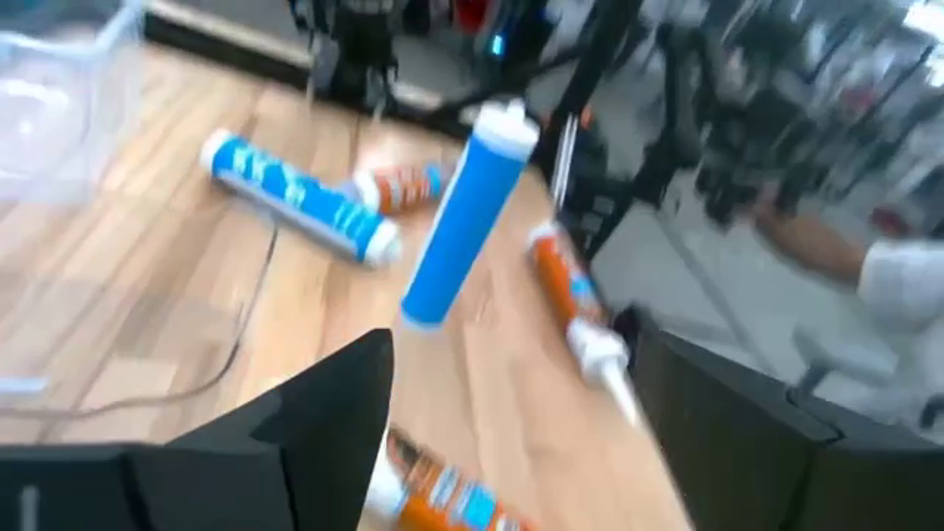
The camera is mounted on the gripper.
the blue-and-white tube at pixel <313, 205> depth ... 48.5 centimetres
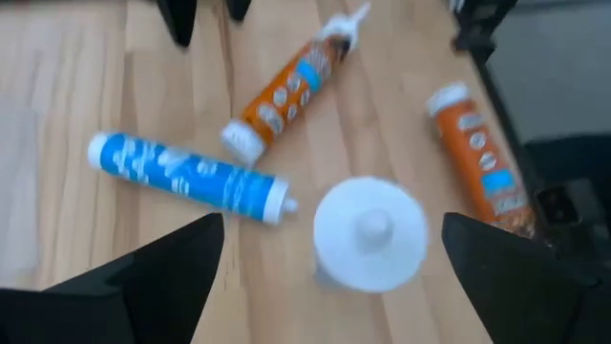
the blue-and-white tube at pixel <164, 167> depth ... 31.6 centimetres
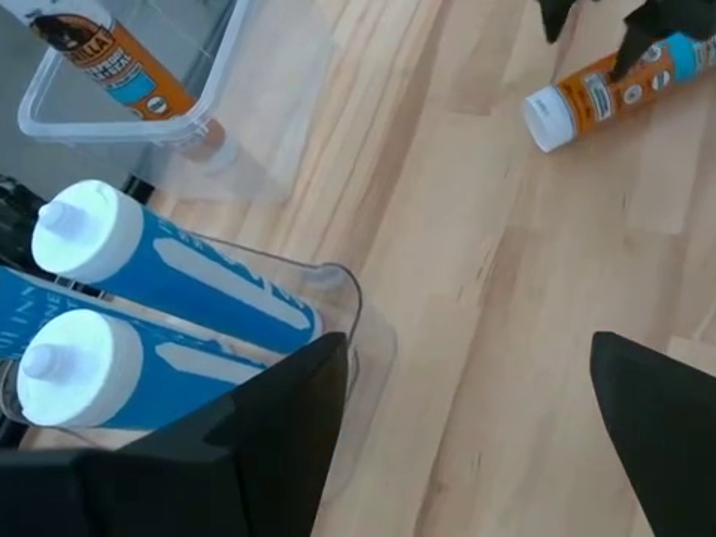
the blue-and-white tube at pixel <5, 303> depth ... 24.5 centimetres
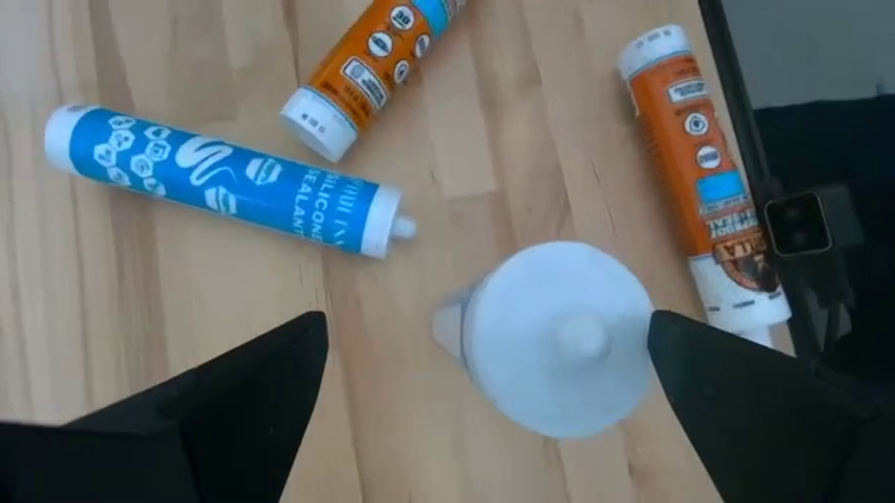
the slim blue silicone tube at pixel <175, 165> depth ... 27.3 centimetres
